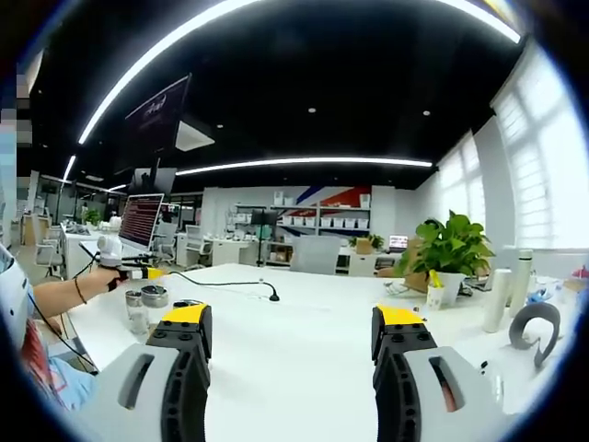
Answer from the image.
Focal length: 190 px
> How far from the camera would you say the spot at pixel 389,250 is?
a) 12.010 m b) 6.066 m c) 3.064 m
c
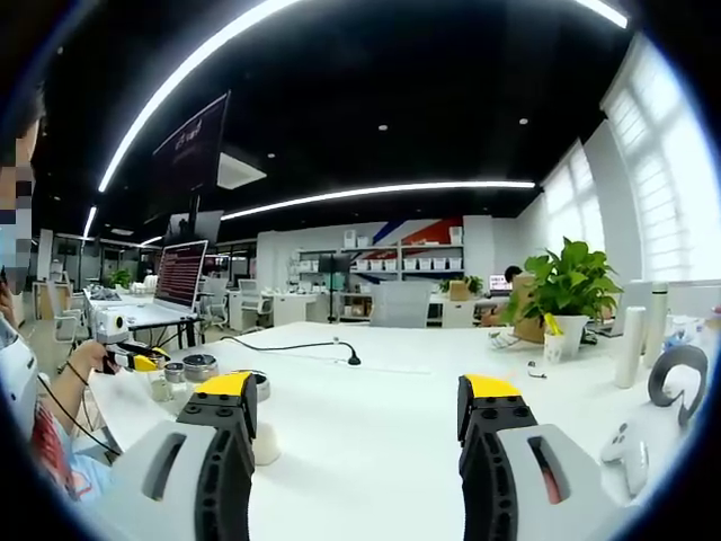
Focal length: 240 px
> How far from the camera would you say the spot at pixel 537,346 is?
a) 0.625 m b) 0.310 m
a
